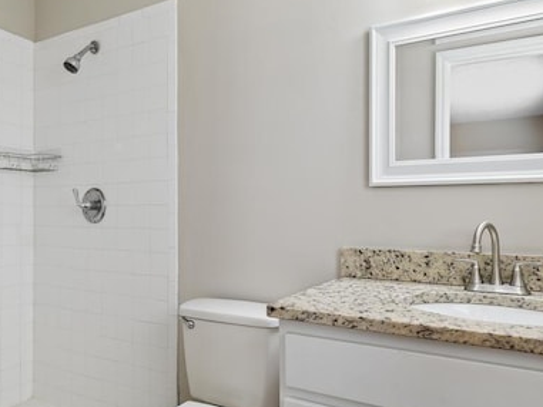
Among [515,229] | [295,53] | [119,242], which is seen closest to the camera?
[515,229]

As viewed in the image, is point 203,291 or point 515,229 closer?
point 515,229

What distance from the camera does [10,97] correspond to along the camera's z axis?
7.51ft

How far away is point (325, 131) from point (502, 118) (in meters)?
0.54

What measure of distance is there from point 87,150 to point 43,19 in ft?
2.62

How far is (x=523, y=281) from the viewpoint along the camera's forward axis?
1.31 metres

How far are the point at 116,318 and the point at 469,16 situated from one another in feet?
5.93

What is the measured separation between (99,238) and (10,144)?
2.29 ft

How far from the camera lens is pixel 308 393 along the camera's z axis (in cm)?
108

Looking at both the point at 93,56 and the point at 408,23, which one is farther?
the point at 93,56

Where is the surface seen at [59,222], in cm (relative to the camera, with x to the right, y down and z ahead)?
(-107, 10, 227)

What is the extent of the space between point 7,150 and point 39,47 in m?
0.57

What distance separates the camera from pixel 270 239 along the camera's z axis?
174 centimetres

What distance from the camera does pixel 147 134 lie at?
2014 mm

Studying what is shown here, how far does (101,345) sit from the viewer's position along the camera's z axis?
211cm

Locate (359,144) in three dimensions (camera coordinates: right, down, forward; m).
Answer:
(0.29, -0.20, 1.60)

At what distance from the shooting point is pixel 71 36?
2.27 meters

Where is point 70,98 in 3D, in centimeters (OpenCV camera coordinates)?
(-99, -51, 225)

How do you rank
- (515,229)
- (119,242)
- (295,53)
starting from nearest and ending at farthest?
(515,229), (295,53), (119,242)

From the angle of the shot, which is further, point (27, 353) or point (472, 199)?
point (27, 353)

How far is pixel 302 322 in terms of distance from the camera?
1084 mm

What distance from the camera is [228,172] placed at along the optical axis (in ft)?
6.01

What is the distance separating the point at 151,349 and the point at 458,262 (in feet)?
4.28
